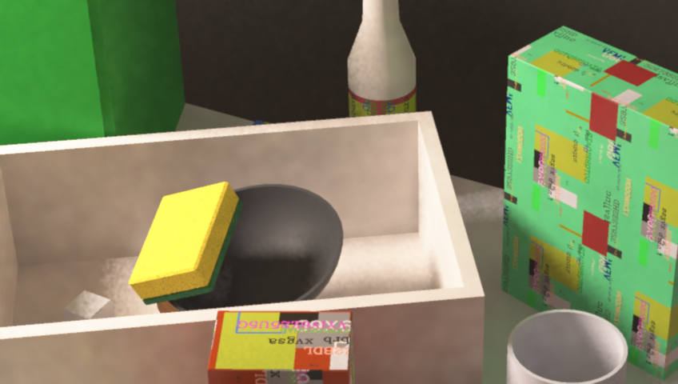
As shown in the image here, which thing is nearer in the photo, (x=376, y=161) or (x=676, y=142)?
(x=676, y=142)

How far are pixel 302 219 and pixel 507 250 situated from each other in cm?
17.2

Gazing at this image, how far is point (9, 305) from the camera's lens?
4.435 feet

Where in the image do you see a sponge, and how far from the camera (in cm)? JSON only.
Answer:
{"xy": [186, 244], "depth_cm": 125.9}

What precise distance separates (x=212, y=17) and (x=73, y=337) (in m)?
0.821

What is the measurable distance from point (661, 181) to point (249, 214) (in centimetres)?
35.3

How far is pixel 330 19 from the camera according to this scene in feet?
6.035

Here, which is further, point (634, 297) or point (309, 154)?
point (309, 154)

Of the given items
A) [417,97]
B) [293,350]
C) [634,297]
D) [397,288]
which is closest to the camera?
[293,350]

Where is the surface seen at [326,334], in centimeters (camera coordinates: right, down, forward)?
(-0.8, 9.6, 109.6)

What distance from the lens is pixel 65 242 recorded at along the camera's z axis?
1419mm

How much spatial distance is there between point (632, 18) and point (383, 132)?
1.263 ft

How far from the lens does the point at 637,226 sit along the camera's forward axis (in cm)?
123.0

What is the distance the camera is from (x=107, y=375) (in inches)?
46.83

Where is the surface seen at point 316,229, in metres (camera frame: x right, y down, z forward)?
(-0.019, 0.030, 1.332)

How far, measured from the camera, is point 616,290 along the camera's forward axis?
1.278 metres

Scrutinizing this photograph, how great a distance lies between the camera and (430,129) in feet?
4.512

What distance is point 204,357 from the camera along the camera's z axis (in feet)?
3.902
